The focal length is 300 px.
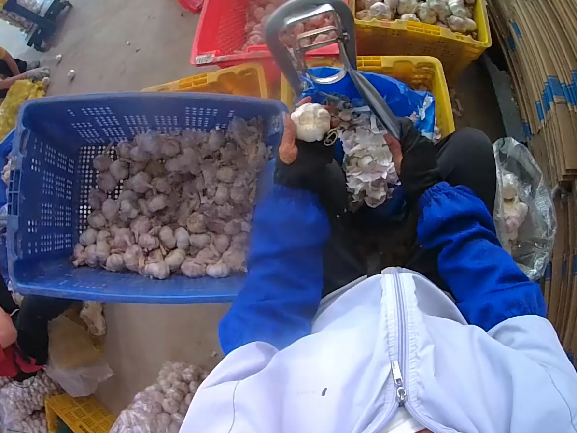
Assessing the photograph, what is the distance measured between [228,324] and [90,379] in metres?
1.27

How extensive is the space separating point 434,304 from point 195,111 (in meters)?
0.56

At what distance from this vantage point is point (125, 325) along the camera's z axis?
113.2 cm

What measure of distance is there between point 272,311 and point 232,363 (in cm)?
9.2

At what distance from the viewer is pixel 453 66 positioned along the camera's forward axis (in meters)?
0.72

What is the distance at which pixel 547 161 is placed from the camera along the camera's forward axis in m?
0.54

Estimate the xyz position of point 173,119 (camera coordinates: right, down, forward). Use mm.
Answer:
(-262, -221, 613)

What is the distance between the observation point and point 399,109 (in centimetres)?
51.4

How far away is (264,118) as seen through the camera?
0.61 meters

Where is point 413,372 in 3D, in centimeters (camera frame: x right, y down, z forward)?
(10.7, 13.4, 21.2)

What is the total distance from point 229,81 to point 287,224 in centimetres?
51.2

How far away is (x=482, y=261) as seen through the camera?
1.124ft

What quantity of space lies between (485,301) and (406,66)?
554 mm

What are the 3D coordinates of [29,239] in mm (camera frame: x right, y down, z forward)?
(-524, 51, 430)

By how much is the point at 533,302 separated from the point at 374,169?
0.36 m

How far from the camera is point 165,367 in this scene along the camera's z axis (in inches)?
38.26

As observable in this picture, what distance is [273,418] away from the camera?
188 millimetres

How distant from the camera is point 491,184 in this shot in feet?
1.40
